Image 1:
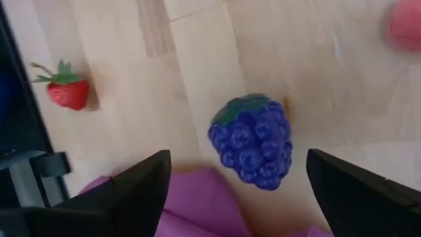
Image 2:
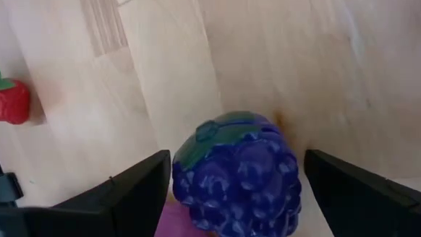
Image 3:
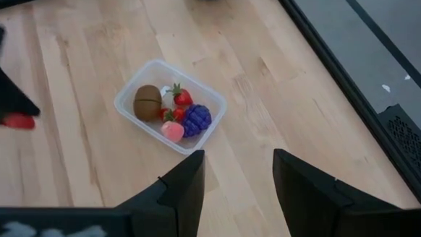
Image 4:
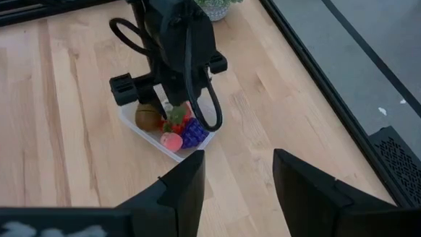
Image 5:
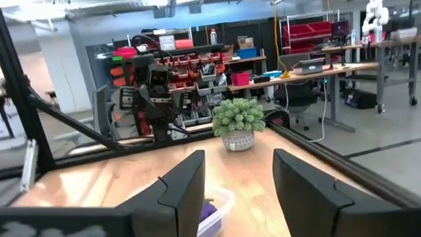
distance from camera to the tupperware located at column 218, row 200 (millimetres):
390
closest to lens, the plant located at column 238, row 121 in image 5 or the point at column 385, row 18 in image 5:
plant located at column 238, row 121 in image 5
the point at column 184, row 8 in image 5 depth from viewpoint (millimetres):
4918
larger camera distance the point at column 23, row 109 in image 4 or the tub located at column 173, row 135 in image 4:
point at column 23, row 109 in image 4
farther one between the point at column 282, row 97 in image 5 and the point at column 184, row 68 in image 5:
point at column 282, row 97 in image 5
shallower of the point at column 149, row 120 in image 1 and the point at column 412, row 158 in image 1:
point at column 412, row 158 in image 1
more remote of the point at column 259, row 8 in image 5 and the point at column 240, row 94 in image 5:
point at column 259, row 8 in image 5
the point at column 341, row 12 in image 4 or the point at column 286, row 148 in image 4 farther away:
point at column 341, row 12 in image 4
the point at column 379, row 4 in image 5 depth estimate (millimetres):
3057
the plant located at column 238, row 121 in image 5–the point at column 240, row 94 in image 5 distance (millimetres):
2143
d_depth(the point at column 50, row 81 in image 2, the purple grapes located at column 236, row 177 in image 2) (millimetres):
86
